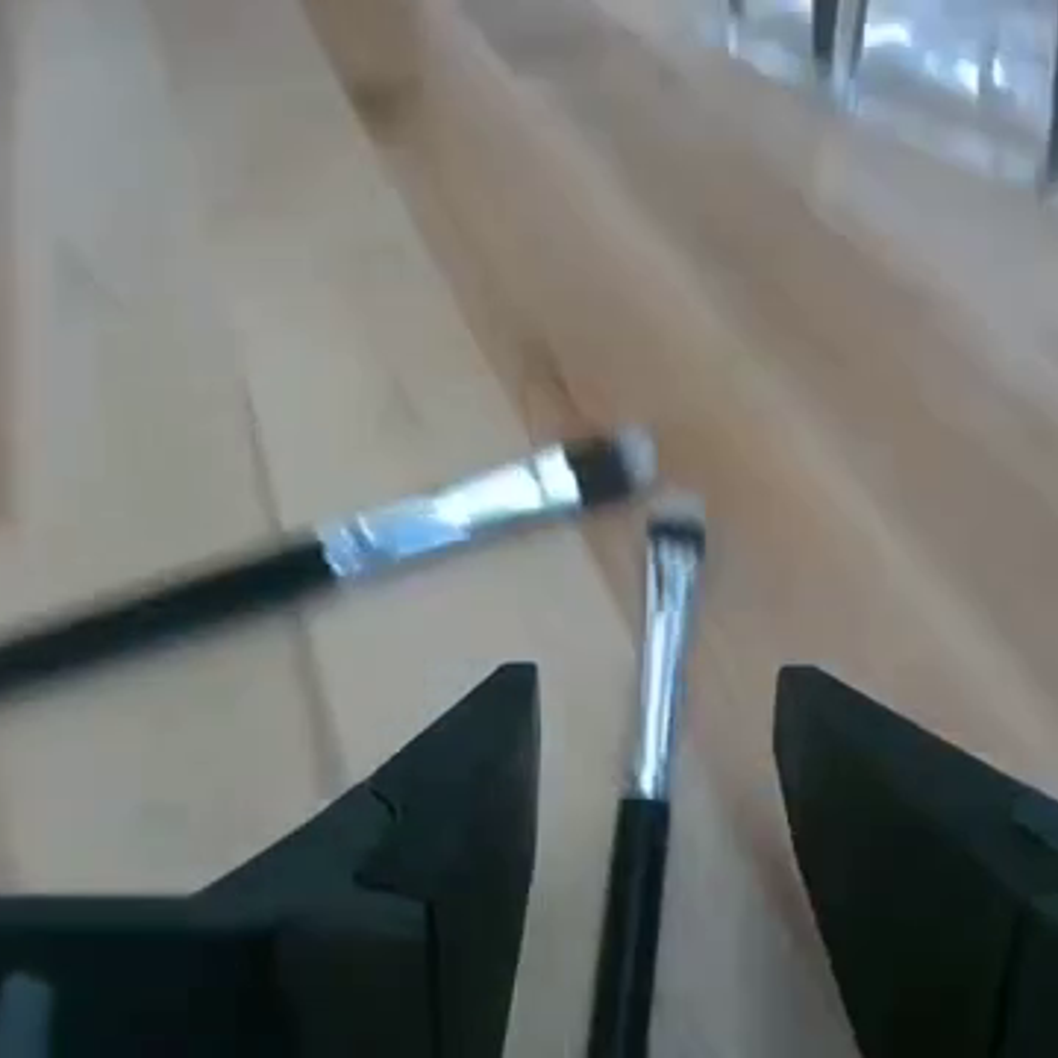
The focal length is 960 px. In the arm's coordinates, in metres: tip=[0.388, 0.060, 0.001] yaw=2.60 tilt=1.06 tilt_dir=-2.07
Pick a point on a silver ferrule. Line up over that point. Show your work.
Silver ferrule: pixel (653, 736)
Spot straight below the gripper: (659, 778)
Gap right in the image ≈ -0.001 m
Gap up in the image ≈ 0.005 m
Image right, in the arm's axes = (cos(yaw), sin(yaw)) = (cos(2.60), sin(2.60)) = (-0.857, 0.516)
Image up, in the arm's axes = (-sin(yaw), cos(yaw)) = (-0.516, -0.857)
Move = gap right × image right + gap up × image up = -0.001 × (-0.857, 0.516) + 0.005 × (-0.516, -0.857) = (-0.002, -0.005) m
Target = tip + move = (0.388, 0.060) + (-0.002, -0.005) = (0.386, 0.055) m
Length of the move = √((-0.002)² + (-0.005)²) = 0.005 m
Lined up before moving (within 0.02 m)? 0.005 < 0.02, so yes
